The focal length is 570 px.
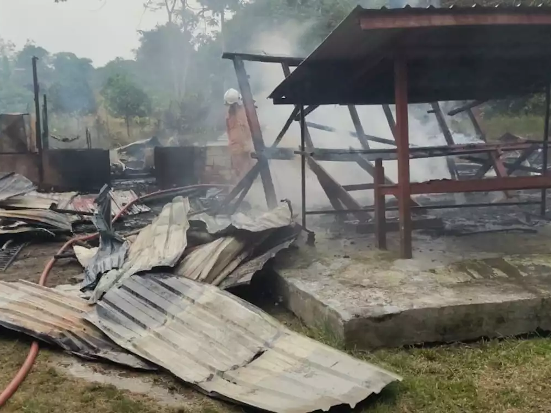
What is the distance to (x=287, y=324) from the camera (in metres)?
4.33

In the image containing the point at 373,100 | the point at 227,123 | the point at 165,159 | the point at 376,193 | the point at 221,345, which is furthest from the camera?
the point at 165,159

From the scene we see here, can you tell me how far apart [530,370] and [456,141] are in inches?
365

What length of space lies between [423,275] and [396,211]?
3.21 m

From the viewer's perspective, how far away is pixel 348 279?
4.43m

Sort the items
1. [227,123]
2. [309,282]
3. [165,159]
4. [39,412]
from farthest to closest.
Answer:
[165,159], [227,123], [309,282], [39,412]

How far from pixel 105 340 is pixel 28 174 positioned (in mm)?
8815

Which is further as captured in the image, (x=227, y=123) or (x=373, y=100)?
(x=227, y=123)

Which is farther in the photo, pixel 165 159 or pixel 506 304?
pixel 165 159

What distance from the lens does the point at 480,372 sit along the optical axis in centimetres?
335

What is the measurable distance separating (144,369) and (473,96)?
5761 mm

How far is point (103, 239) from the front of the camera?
5985 millimetres

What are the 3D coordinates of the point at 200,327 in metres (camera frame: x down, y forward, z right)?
(0.82, 3.89, -0.51)

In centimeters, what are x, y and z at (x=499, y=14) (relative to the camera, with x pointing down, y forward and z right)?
(-142, 431, 164)

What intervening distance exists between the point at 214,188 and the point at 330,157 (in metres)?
5.71

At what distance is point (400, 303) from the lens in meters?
3.78

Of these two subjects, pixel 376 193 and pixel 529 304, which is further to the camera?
pixel 376 193

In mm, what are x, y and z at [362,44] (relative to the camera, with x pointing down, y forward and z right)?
(-1415, 5051, 759)

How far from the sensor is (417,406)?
2.99m

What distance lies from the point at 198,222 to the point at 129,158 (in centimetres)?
1448

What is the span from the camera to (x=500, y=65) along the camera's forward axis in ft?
20.1

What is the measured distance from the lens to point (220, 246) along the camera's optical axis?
5.18 m

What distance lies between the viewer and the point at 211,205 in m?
8.53
